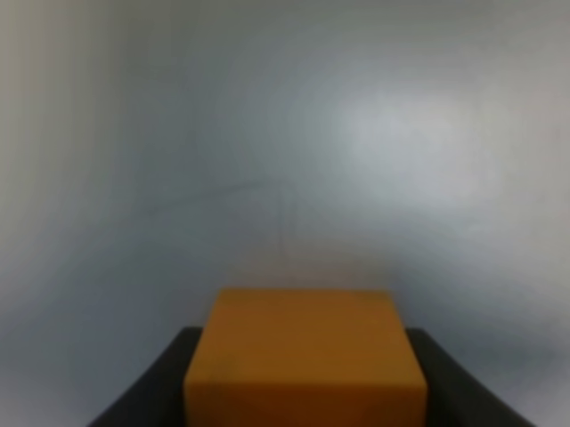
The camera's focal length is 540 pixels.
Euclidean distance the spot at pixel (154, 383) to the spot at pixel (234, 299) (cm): 3
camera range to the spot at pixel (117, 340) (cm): 13
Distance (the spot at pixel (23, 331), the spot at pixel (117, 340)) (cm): 2
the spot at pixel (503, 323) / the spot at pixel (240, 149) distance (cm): 8
